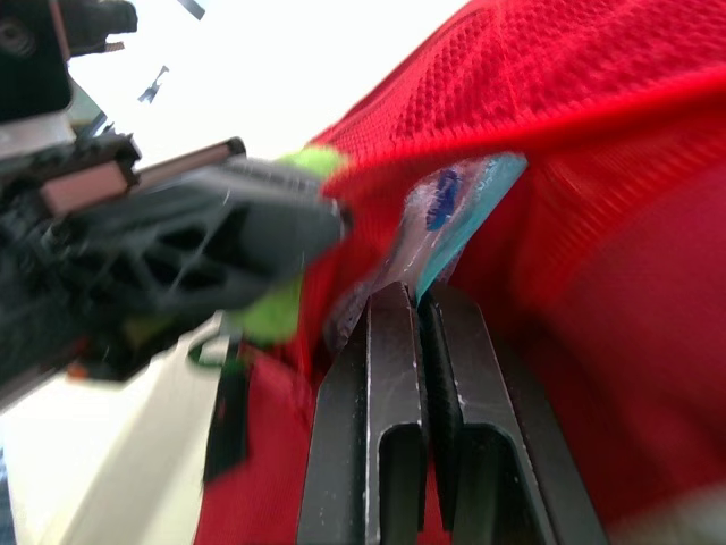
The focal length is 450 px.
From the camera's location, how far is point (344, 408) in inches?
2.41

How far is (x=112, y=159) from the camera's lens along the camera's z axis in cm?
11.7

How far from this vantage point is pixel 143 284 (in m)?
0.10

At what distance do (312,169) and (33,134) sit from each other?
0.268 ft

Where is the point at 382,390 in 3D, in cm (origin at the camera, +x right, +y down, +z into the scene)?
(0.2, 1.6, 6.1)

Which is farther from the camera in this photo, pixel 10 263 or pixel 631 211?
pixel 10 263

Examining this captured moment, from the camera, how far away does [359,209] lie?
9.1 centimetres

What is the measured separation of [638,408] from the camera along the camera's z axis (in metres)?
0.07

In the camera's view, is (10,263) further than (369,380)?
Yes

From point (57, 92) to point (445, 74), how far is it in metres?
0.11

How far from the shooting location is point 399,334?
0.226 feet

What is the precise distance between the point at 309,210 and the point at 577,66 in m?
0.05

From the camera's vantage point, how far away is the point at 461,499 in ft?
0.20

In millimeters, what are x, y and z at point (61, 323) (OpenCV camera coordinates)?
(-73, 13, 105)

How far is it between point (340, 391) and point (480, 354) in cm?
2.1

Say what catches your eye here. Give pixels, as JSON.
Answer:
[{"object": "teal packet", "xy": [454, 209]}]

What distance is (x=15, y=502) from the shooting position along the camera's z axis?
34.4 cm
